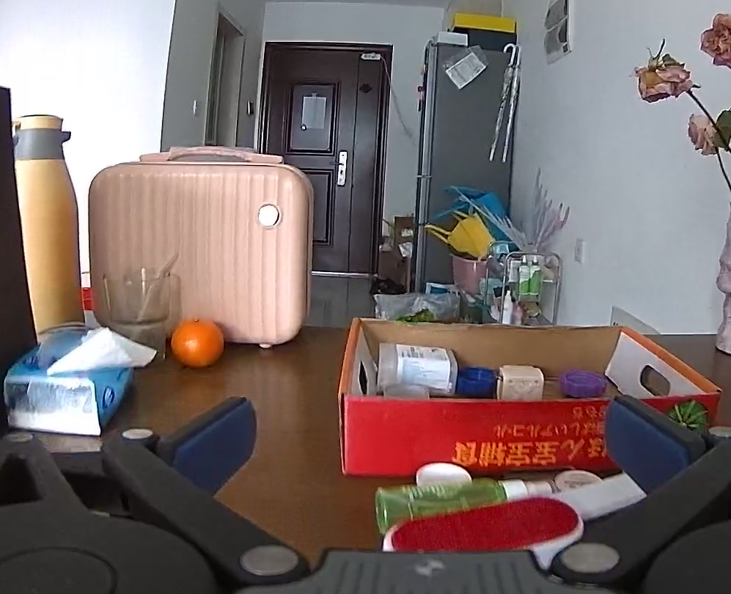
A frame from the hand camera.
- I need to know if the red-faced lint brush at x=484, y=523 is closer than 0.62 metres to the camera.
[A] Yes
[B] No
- A
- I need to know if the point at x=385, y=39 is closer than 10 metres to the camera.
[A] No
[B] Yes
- B
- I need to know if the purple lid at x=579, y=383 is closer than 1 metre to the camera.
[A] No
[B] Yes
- B
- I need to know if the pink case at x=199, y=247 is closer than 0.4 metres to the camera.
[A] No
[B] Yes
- A
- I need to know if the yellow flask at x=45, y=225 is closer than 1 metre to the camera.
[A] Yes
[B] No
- A
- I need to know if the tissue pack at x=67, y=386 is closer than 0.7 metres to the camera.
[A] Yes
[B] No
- A
